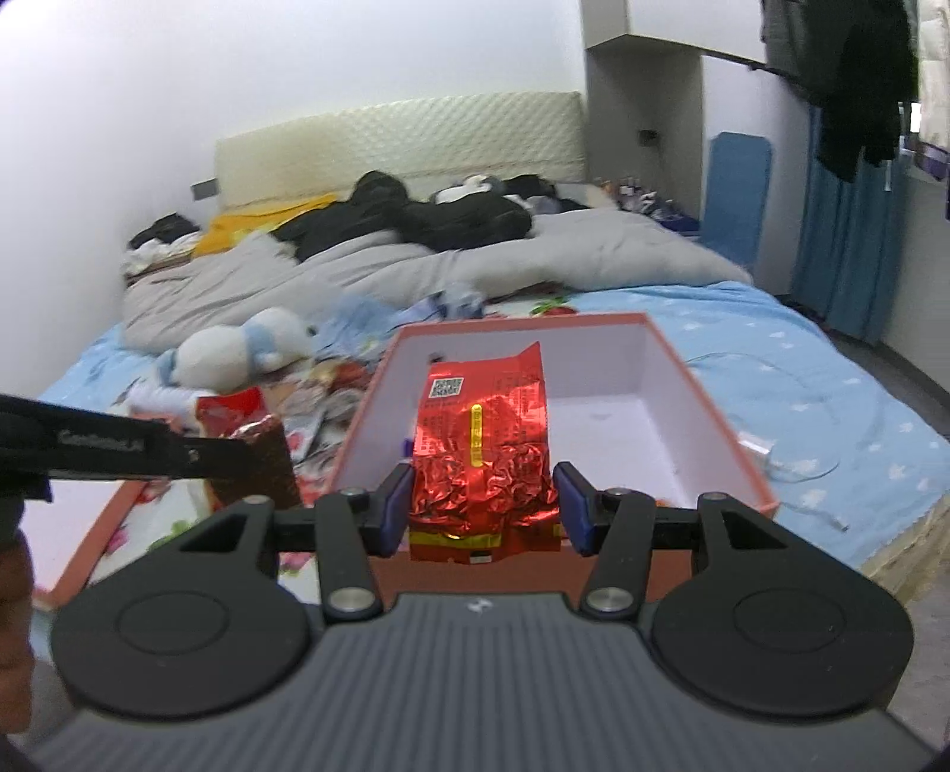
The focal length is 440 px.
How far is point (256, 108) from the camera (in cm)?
173.6
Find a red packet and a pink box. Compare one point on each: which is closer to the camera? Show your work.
Red packet: at (483, 494), depth ≈ 13.6 cm
Pink box: at (631, 416), depth ≈ 53.3 cm
Depths: 13.6 < 53.3
Answer: red packet
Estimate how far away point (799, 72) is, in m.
0.903
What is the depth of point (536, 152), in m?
1.944
